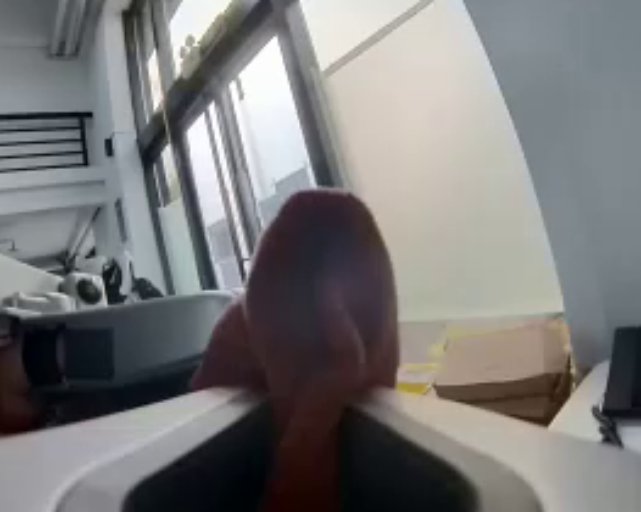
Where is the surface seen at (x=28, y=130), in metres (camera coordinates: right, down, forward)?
(-3.635, -1.461, 3.588)

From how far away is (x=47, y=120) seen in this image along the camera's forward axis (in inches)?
147.56

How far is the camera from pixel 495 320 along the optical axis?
1323mm

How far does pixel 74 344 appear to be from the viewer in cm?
12.8

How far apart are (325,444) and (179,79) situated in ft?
9.724

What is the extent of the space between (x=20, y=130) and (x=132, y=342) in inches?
204.70

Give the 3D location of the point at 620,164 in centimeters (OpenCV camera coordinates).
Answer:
(66.3, -17.8, 67.3)

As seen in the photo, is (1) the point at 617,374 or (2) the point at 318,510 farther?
(1) the point at 617,374

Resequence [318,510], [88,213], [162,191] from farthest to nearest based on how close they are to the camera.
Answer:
[88,213]
[162,191]
[318,510]

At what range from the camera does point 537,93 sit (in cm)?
76.0

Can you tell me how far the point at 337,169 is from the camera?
1665 mm

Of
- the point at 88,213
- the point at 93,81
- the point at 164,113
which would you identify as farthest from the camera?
the point at 88,213

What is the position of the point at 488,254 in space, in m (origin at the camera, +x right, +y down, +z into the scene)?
(0.617, 0.005, 1.302)

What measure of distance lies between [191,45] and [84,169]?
101.26 inches

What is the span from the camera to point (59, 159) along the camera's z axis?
3.807m

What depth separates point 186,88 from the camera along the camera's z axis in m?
2.452

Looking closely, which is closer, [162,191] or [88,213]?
[162,191]

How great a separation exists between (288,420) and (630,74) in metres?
0.949

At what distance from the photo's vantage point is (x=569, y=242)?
786mm

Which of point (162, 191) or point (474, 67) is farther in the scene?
point (162, 191)

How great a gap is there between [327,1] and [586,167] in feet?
4.770

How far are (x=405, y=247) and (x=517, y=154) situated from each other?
0.591 meters

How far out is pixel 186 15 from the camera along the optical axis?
263.5 centimetres
